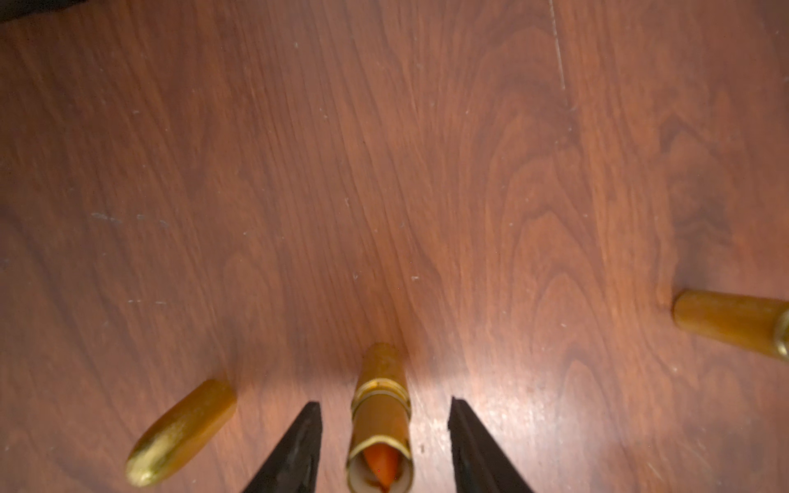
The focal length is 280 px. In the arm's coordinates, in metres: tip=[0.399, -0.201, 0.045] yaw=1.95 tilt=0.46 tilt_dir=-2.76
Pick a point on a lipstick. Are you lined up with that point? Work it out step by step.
Lipstick: pixel (379, 426)
Going straight down, the gripper lands at: (388, 410)
Offset right in the image ≈ -0.003 m
Offset up in the image ≈ 0.010 m, after correcting for the viewing angle (in raw pixels, the point is below the landing spot)
Image right, in the arm's axes = (cos(yaw), sin(yaw)) = (cos(1.95), sin(1.95)) = (-0.370, 0.929)
Image up, in the arm's axes = (-sin(yaw), cos(yaw)) = (-0.929, -0.370)
Move = offset right · image right + offset up · image up = -0.003 · (-0.370, 0.929) + 0.010 · (-0.929, -0.370) = (-0.008, -0.006) m
Goal = tip + move = (0.399, -0.201) + (-0.008, -0.006) = (0.391, -0.207) m
Distance to move = √((-0.008)² + (-0.006)²) = 0.010 m
Lined up (within 0.02 m)? 0.010 < 0.02, so yes
